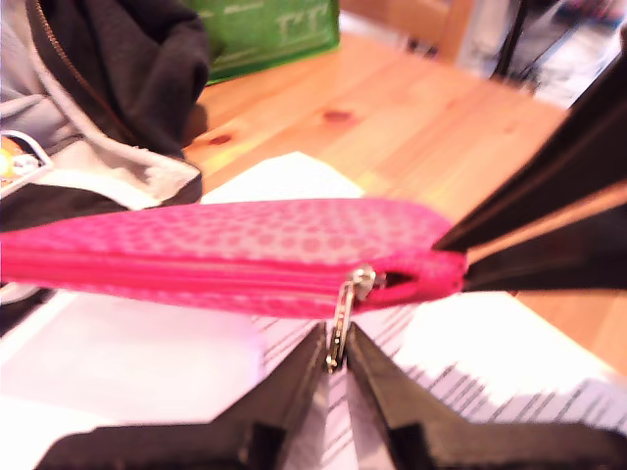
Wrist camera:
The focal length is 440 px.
The point at (155, 17) lies at roughly 348 millimeters from the camera.
Comparing the point at (163, 58) and the point at (541, 172), the more distant object is the point at (163, 58).
The difference in camera distance, the point at (469, 164) minus the point at (18, 446), is 147 millimeters.
The depth of the point at (240, 374) is 236 millimeters.
